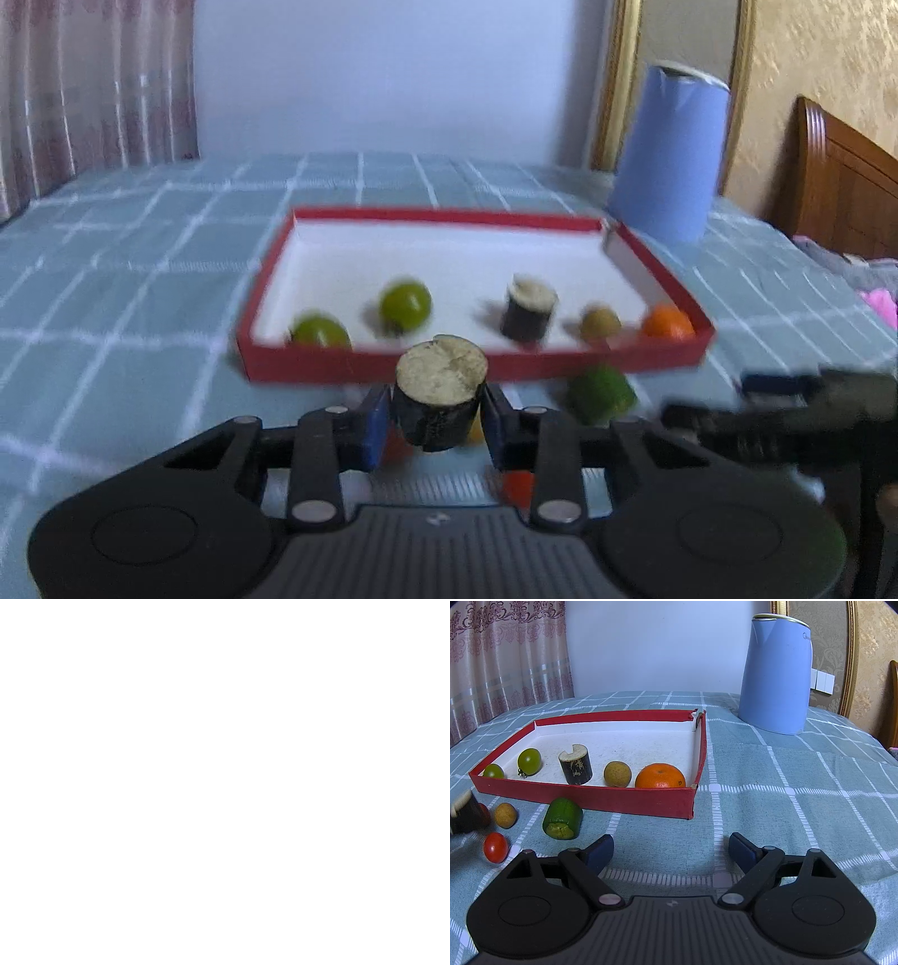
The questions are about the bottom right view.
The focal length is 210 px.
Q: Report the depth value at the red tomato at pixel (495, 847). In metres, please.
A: 0.127
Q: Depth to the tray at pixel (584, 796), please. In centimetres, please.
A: 17.6
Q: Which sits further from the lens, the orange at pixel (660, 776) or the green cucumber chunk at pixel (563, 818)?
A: orange
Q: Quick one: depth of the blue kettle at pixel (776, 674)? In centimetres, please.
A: 29.6
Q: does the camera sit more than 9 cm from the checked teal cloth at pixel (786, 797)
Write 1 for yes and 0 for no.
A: 1
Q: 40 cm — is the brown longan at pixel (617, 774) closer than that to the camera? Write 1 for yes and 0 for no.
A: 1
